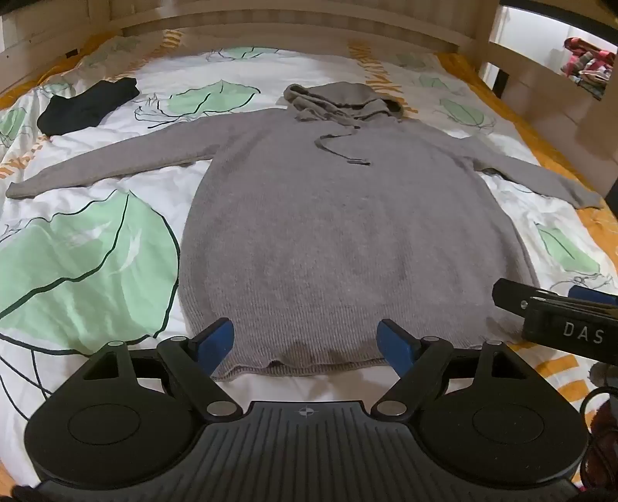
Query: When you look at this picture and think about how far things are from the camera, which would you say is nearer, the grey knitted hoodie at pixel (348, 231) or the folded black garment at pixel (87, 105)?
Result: That's the grey knitted hoodie.
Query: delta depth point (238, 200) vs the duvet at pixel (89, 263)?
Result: Depth difference is 80 mm.
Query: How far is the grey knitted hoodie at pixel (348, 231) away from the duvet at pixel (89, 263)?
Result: approx 271 mm
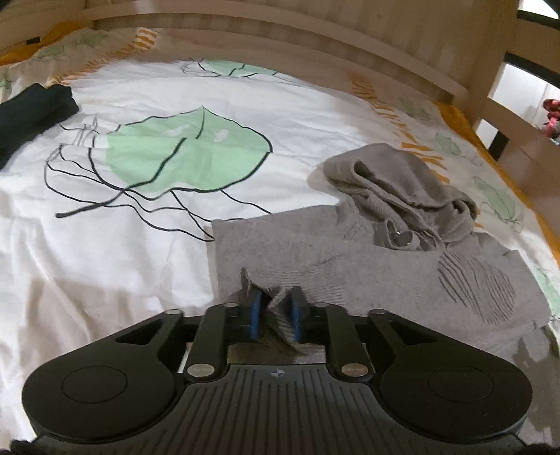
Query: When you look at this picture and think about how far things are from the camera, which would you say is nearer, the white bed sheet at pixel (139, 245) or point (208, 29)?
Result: That's the white bed sheet at pixel (139, 245).
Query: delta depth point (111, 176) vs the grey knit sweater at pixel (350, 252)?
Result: Depth difference is 35 mm.
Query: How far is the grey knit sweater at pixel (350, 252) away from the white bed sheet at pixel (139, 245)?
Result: approx 154 mm
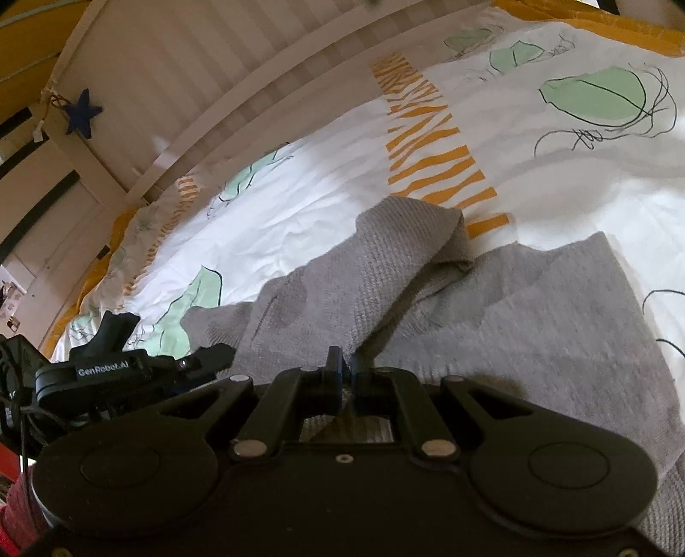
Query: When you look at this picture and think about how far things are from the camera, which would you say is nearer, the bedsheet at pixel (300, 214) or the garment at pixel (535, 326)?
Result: That's the garment.
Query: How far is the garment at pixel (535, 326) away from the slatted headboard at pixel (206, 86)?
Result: approx 1188 mm
